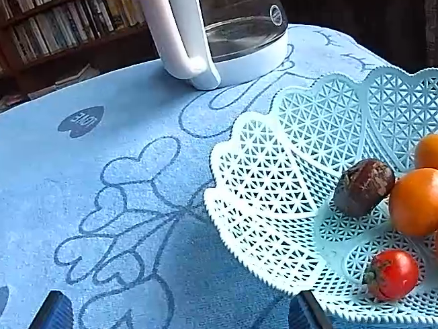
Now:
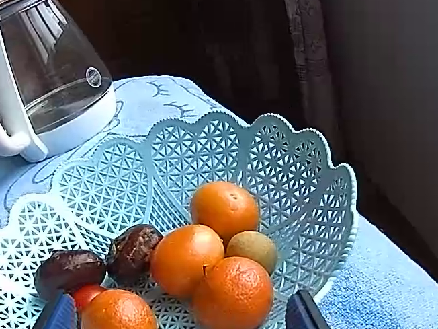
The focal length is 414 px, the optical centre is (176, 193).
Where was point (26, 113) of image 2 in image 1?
[205, 38]
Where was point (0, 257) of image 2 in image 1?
[225, 170]
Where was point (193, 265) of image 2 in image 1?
[433, 206]
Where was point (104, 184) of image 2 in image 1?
[320, 116]
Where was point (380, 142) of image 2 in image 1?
out of view
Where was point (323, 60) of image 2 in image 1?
out of view
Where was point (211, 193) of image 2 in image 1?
out of view
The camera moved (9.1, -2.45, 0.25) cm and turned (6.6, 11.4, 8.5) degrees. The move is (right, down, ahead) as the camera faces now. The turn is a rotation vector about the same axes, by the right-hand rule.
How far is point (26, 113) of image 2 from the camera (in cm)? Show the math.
Same point in image 1: (205, 38)
Lens distortion: too large to triangulate
Depth ≈ 43.5 cm
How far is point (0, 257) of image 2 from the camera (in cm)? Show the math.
Same point in image 1: (225, 170)
Lens distortion: too large to triangulate
Depth ≈ 24.3 cm
